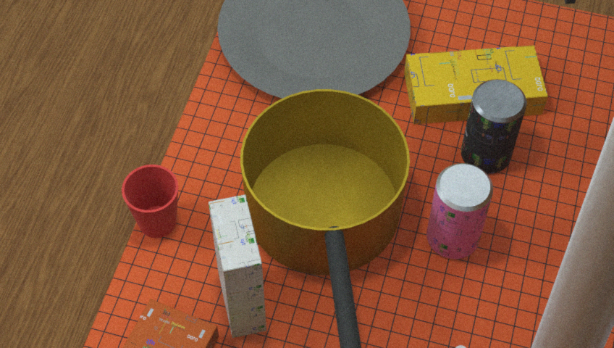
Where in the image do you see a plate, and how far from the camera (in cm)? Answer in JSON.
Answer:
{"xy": [313, 43], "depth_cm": 150.5}

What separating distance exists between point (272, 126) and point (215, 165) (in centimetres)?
10.8

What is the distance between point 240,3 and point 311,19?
103 millimetres

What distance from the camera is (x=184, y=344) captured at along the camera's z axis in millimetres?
1231

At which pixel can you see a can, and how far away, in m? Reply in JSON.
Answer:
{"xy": [493, 125], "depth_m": 1.299}

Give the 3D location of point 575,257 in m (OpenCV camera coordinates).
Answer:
(0.195, 0.061, 0.779)

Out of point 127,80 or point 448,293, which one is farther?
point 127,80

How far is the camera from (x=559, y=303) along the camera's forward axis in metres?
0.820

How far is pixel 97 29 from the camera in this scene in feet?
8.164

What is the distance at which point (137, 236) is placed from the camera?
4.400 feet

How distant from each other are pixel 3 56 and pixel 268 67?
3.814 ft

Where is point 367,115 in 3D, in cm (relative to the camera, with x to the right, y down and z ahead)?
(7.5, -7.2, 133.5)

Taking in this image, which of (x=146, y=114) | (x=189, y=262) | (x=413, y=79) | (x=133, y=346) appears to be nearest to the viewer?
(x=133, y=346)

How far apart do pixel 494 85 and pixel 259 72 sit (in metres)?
0.330

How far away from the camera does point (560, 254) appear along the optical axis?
133.0 cm

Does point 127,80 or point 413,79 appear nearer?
point 413,79

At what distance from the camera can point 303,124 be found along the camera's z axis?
4.499 ft

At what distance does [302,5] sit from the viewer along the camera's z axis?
1543mm

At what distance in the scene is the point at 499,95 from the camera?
4.297ft
